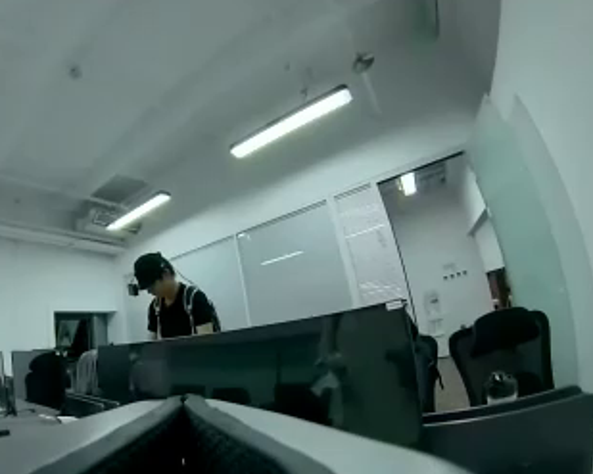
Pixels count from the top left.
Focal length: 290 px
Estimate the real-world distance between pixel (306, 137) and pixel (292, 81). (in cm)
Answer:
~61.1 cm
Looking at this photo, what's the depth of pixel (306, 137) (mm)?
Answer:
~3257 mm
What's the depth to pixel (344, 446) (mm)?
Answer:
~74 mm
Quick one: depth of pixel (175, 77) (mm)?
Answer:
~2441 mm
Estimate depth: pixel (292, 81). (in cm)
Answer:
~296.3 cm
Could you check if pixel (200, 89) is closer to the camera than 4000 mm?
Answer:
yep
